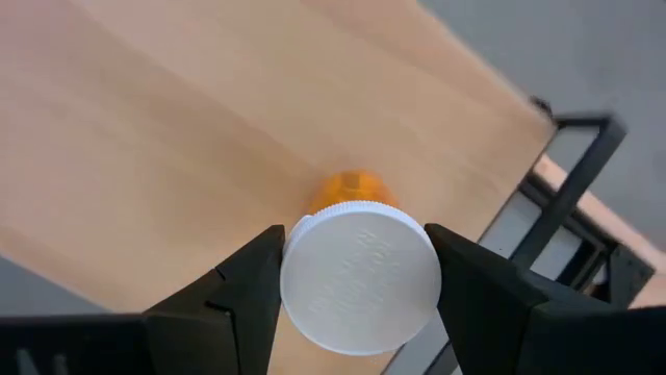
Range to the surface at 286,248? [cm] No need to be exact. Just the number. 9
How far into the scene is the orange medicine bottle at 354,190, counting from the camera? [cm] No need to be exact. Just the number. 15
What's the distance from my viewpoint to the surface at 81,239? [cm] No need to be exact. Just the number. 15
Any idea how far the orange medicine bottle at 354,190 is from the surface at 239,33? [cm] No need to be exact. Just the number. 8
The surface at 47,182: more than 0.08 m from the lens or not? yes
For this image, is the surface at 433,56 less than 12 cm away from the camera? no
